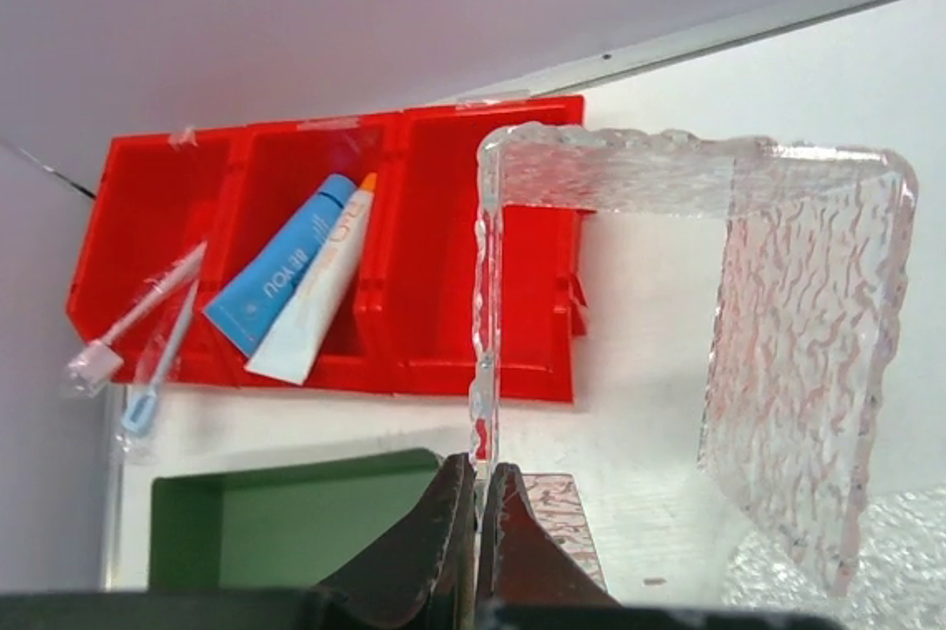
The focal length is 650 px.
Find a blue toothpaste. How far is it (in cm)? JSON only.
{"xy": [252, 300], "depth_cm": 43.3}
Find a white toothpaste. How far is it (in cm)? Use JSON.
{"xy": [285, 355], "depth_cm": 42.8}
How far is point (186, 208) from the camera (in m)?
0.508
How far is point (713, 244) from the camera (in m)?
0.424
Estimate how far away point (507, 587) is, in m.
0.077
